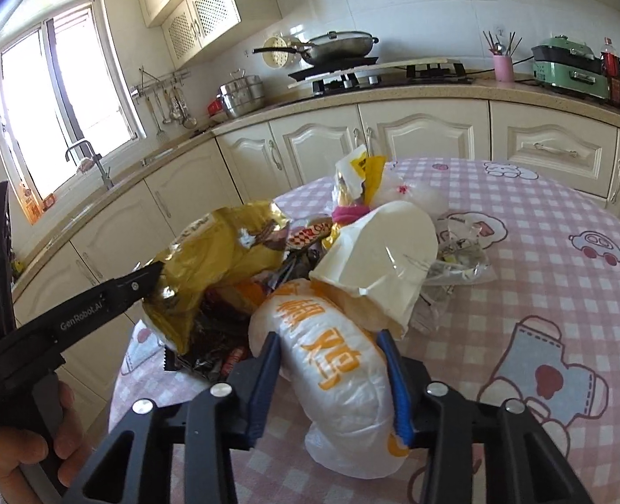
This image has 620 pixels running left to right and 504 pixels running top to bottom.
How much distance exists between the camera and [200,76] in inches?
60.48

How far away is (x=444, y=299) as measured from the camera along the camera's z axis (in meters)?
0.162

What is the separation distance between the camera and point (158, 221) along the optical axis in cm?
107.5

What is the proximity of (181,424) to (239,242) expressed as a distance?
111 mm

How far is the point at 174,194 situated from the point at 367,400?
4.151 ft

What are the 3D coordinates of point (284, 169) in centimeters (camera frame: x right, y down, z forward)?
(-11.1, -35.3, 111.2)

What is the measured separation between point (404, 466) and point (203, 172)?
1.354m

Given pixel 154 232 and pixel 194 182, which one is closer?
pixel 154 232

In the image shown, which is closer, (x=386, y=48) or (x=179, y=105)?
(x=386, y=48)

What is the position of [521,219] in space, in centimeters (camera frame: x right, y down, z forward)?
(19.9, -3.5, 19.9)

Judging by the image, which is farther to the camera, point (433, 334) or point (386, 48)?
point (386, 48)

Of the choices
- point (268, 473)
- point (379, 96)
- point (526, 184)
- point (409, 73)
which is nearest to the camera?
point (268, 473)

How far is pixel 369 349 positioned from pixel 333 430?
3.4cm

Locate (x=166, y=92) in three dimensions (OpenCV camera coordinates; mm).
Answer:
(-972, -1079, 1392)

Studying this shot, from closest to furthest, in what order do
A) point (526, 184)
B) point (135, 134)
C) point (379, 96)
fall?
point (526, 184) < point (379, 96) < point (135, 134)

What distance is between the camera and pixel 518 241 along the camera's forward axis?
17.9 centimetres

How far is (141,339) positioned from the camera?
218 millimetres

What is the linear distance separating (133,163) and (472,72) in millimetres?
1877

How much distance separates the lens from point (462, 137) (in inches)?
24.34

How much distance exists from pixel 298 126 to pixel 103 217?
0.857 meters

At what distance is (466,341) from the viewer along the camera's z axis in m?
0.134

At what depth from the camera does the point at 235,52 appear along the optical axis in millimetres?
1408

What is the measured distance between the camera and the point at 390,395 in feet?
0.266
